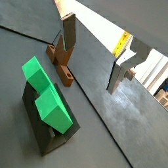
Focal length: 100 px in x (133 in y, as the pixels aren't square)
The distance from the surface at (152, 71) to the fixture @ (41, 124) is 18.3 inches.
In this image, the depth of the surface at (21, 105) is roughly 9.3 inches.
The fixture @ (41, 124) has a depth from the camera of 7.6 inches.
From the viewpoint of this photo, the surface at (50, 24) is 20.9 inches away.
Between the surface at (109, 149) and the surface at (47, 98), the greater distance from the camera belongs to the surface at (109, 149).
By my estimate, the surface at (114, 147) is 12.9 inches from the camera.
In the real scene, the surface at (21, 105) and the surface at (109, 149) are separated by 10.3 inches, point to point.
